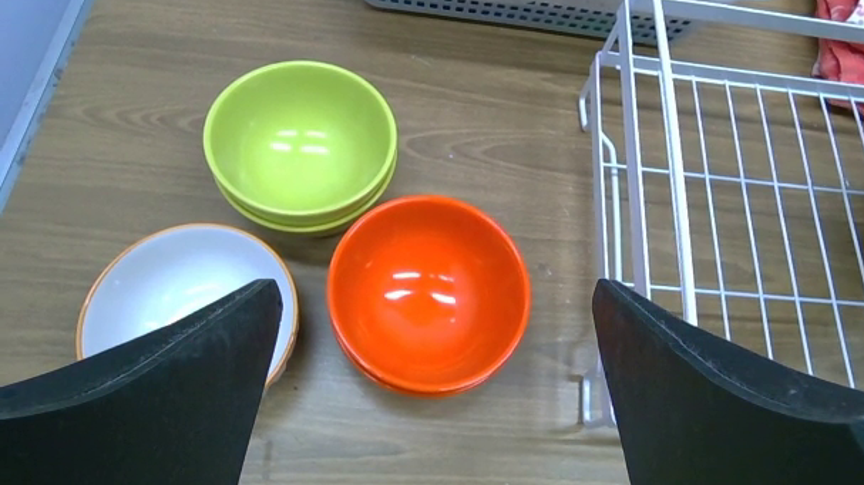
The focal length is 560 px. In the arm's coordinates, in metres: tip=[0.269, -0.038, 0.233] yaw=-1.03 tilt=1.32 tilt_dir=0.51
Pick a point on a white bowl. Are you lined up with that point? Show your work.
White bowl: pixel (181, 268)
Going straight down, the gripper lands at: (406, 385)
Error right in the picture ≈ -0.132 m
Error up in the picture ≈ 0.068 m
Picture right, in the arm's axes = (cos(yaw), sin(yaw)) = (cos(-1.03), sin(-1.03)) = (0.515, -0.857)
Picture up, in the arm's axes = (-sin(yaw), cos(yaw)) = (0.857, 0.515)
Move = error right * picture right + error up * picture up = -0.132 * (0.515, -0.857) + 0.068 * (0.857, 0.515) = (-0.010, 0.148) m
Target = tip + move = (0.269, -0.038) + (-0.010, 0.148) = (0.259, 0.110) m
Length of the move = sqrt((-0.010)^2 + 0.148^2) = 0.148 m
Lined up (within 0.02 m)? 0.148 >= 0.02, so no
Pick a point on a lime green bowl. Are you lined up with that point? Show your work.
Lime green bowl: pixel (299, 132)
Going straight down, the gripper lands at: (406, 385)
Error right in the picture ≈ -0.076 m
Error up in the picture ≈ 0.163 m
Picture right, in the arm's axes = (cos(yaw), sin(yaw)) = (cos(-1.03), sin(-1.03)) = (0.515, -0.857)
Picture up, in the arm's axes = (-sin(yaw), cos(yaw)) = (0.857, 0.515)
Move = error right * picture right + error up * picture up = -0.076 * (0.515, -0.857) + 0.163 * (0.857, 0.515) = (0.101, 0.149) m
Target = tip + move = (0.269, -0.038) + (0.101, 0.149) = (0.370, 0.111) m
Length of the move = sqrt(0.101^2 + 0.149^2) = 0.180 m
Lined up (within 0.02 m)? 0.180 >= 0.02, so no
